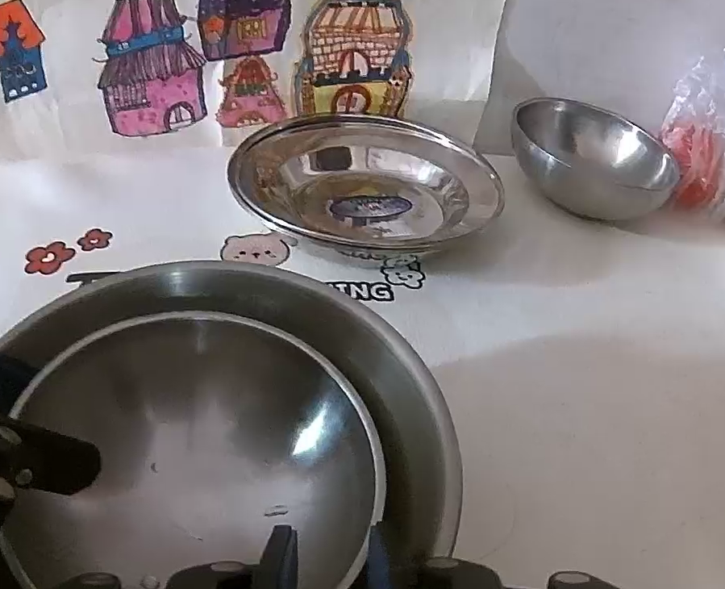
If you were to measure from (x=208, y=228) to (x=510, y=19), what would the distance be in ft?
0.874

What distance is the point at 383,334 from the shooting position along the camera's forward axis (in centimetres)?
18.5

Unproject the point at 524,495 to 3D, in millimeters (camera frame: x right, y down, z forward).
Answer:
(71, 84, 239)

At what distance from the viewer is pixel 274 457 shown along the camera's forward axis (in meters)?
0.186

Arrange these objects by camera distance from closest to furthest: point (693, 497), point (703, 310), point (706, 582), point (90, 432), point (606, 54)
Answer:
point (90, 432) < point (706, 582) < point (693, 497) < point (703, 310) < point (606, 54)

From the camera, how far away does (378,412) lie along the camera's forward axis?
17.8 centimetres

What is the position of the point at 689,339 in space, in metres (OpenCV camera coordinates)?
(0.201, 0.020, 0.327)

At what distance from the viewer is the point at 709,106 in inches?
14.56

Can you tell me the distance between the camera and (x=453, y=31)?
405 mm

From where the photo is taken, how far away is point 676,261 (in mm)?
390

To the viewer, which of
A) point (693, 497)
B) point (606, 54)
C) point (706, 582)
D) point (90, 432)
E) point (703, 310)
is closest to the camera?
point (90, 432)

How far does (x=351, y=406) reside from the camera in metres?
0.176

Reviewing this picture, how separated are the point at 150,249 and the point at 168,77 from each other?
0.477 ft

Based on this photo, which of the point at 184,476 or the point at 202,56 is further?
the point at 202,56

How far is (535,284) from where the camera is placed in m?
0.348

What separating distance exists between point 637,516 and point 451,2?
1.147ft

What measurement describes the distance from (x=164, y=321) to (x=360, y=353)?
0.065 meters

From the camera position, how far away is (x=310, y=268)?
0.337m

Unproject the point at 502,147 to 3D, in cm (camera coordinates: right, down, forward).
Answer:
(11.3, -12.1, 46.6)

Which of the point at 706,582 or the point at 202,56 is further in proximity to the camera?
the point at 202,56

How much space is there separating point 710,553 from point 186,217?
34.9 centimetres

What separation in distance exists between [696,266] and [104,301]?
1.266 feet
